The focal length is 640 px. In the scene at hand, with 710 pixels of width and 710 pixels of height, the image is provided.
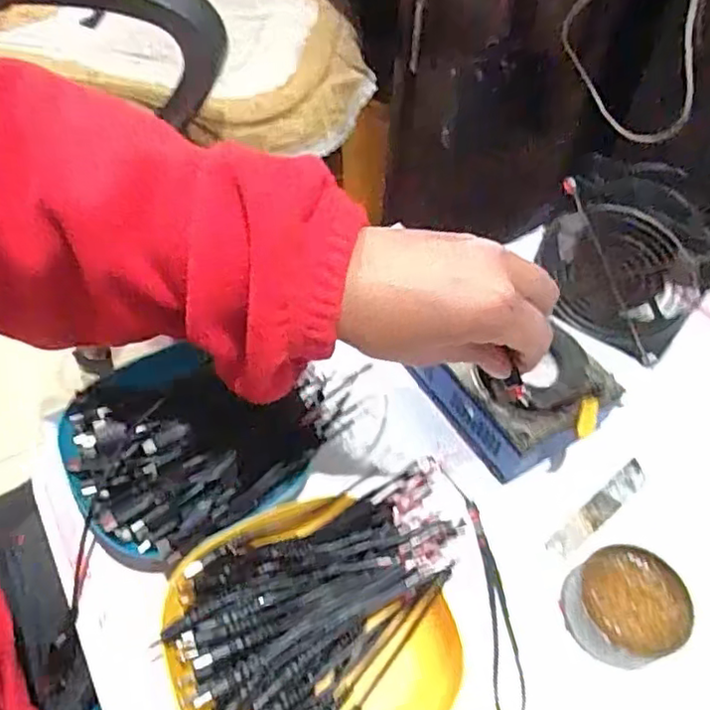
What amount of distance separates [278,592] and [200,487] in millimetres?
84

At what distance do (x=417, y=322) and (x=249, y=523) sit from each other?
156 millimetres

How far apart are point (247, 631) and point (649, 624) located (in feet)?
0.72

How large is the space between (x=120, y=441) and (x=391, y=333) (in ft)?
0.64

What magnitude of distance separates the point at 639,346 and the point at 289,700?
0.35 m

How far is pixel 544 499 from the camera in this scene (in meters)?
0.41

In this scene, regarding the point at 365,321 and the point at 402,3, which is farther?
the point at 402,3

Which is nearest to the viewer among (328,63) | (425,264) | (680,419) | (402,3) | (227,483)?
(425,264)

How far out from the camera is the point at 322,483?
0.41 meters

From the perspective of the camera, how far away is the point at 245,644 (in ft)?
1.01

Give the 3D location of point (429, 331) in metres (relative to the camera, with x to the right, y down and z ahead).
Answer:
(0.033, -0.011, 0.287)

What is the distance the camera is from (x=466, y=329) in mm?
284

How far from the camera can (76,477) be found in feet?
1.22

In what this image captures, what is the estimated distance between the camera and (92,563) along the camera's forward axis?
37.0 centimetres

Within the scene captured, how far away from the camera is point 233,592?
1.080 ft

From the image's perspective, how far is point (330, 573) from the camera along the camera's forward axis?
0.33m

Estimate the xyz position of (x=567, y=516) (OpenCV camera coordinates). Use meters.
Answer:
(0.136, 0.103, 0.405)

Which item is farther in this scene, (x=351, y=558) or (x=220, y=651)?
(x=351, y=558)

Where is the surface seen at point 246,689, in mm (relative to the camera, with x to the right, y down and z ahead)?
(-51, 159, 302)

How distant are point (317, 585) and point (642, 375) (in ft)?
0.98

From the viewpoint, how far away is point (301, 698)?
0.31m

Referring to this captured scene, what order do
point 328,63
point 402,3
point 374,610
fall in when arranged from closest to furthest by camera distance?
point 374,610, point 328,63, point 402,3

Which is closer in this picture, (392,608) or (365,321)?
(365,321)
